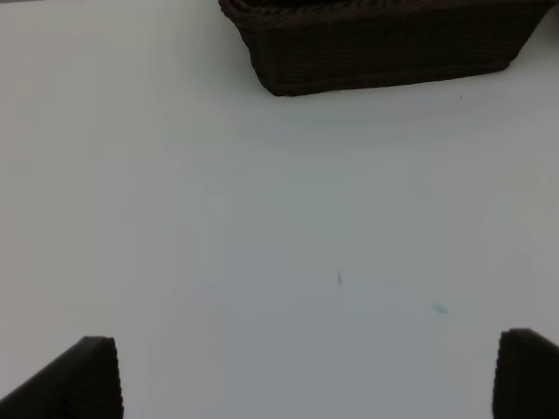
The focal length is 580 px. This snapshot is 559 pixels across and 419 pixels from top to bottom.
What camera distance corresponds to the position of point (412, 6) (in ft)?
1.494

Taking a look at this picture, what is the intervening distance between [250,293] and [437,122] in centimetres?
23.0

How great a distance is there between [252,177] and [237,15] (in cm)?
12.6

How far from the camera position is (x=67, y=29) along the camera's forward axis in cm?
59.9

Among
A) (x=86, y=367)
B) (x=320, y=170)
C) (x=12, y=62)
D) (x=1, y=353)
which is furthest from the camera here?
(x=12, y=62)

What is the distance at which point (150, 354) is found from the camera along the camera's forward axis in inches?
15.31

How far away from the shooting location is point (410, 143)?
1.632ft

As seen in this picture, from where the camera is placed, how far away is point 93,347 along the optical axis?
11.2 centimetres

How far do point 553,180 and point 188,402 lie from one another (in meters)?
0.329

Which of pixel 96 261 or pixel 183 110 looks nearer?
pixel 96 261

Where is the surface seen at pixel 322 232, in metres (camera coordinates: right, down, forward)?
(0.033, 0.018, 0.444)

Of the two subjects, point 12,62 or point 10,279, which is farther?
point 12,62

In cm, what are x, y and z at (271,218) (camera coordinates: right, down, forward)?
(-0.6, 0.7, 45.3)

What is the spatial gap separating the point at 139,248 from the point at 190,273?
0.046m

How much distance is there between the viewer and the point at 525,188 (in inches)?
18.35

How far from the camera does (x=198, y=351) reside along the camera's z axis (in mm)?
390

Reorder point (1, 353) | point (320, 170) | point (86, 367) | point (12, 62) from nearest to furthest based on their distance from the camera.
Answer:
point (86, 367)
point (1, 353)
point (320, 170)
point (12, 62)

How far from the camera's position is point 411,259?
0.429 m

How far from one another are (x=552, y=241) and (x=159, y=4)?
1.468ft

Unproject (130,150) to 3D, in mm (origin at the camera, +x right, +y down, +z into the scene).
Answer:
(-126, -50, 499)

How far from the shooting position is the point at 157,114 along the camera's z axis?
20.66 inches

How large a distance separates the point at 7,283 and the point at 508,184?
1.269 ft

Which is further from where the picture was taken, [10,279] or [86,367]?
[10,279]
